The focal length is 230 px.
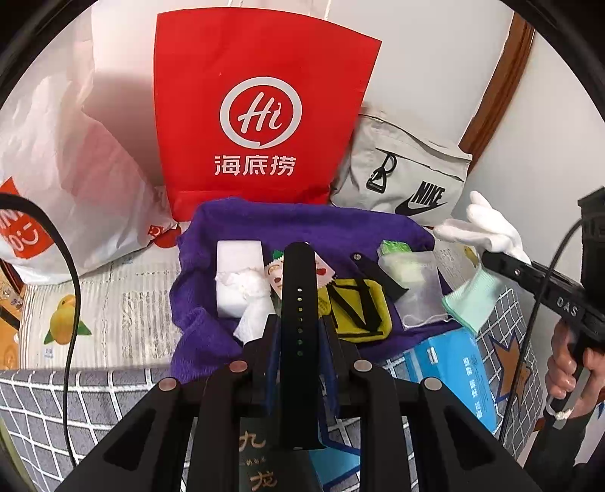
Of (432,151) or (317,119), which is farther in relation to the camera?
(432,151)

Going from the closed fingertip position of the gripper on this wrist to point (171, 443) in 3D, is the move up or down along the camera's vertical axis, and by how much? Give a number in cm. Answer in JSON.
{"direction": "down", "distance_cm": 1.9}

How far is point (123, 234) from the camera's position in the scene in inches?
8.23

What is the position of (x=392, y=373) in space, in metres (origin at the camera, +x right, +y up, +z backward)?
(0.111, -0.130, -0.235)

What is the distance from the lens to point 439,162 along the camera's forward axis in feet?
1.122

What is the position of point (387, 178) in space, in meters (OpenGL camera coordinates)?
(0.137, 0.130, -0.323)

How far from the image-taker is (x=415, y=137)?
11.68 inches

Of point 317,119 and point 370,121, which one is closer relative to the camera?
point 317,119

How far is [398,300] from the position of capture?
271 millimetres

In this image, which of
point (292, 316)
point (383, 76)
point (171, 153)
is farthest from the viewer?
point (383, 76)

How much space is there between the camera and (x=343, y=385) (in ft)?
0.240

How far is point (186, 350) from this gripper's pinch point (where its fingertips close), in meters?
0.101

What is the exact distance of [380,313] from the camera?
24.4 centimetres

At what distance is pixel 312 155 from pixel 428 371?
0.284 m

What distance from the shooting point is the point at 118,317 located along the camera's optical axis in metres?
0.196

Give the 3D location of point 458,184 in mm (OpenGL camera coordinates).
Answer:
(338, 167, -386)

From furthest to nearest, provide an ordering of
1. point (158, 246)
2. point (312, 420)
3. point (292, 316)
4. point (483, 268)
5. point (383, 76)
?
point (383, 76) → point (158, 246) → point (483, 268) → point (292, 316) → point (312, 420)

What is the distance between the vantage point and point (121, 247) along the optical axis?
211 millimetres

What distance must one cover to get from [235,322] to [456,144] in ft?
2.429

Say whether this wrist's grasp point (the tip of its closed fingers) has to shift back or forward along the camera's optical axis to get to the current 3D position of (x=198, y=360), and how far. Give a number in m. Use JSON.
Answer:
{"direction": "forward", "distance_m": 0.030}

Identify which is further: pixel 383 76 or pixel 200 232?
pixel 383 76

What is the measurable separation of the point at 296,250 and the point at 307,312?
4.5 centimetres

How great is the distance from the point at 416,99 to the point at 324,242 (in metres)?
0.402

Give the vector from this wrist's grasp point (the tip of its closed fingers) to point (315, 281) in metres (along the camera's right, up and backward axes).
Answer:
(0.011, 0.024, -0.008)

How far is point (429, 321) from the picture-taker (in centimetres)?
25.7

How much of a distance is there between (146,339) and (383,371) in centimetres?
22.9

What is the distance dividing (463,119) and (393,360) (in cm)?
65.4
